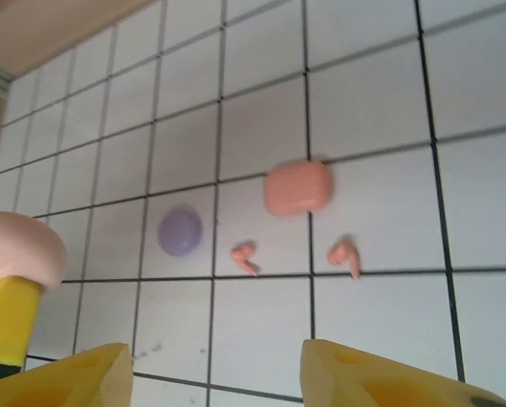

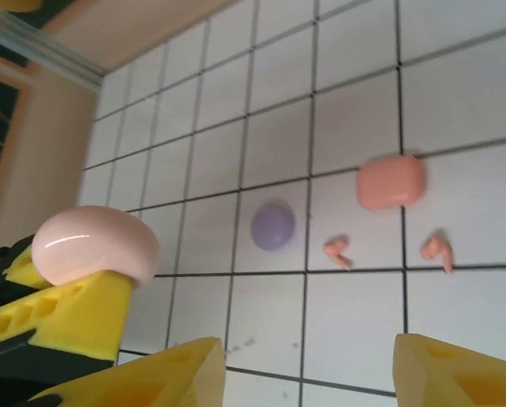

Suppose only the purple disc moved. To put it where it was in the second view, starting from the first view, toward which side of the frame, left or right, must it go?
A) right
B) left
A)
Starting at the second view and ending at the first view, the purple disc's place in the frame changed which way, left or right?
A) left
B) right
A)
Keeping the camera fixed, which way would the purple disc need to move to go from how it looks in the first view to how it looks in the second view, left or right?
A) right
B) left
A)
